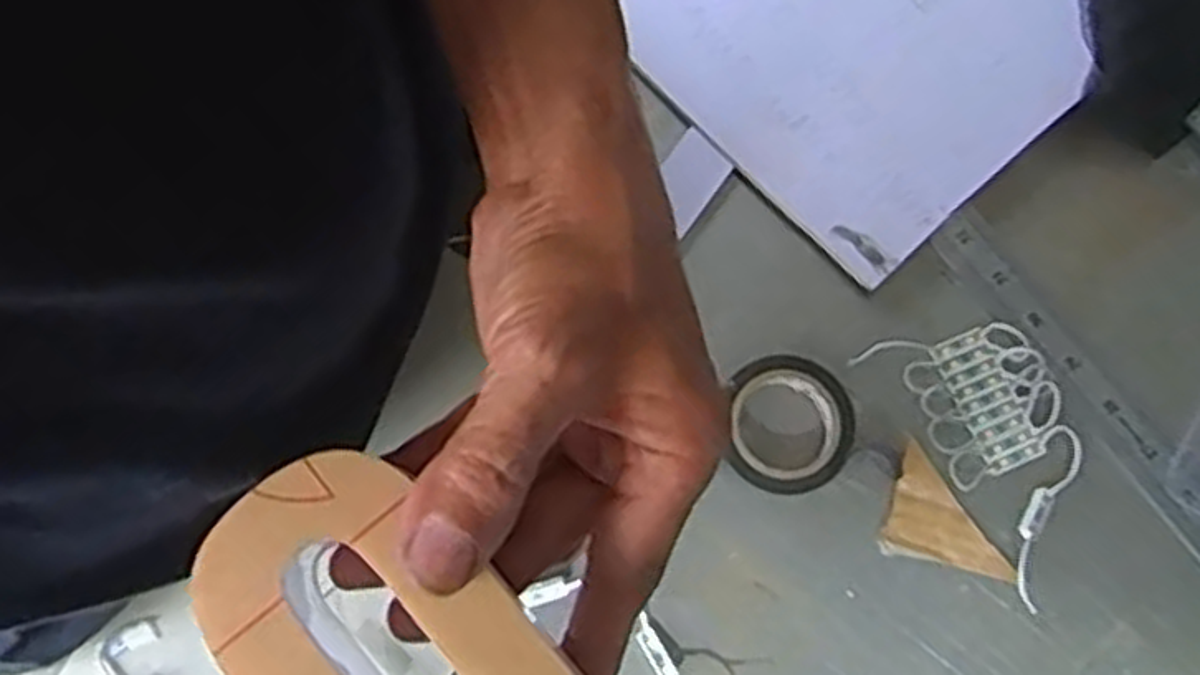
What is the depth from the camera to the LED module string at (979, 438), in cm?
48.7
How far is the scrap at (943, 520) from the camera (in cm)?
48.2
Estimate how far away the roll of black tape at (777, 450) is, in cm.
48.3
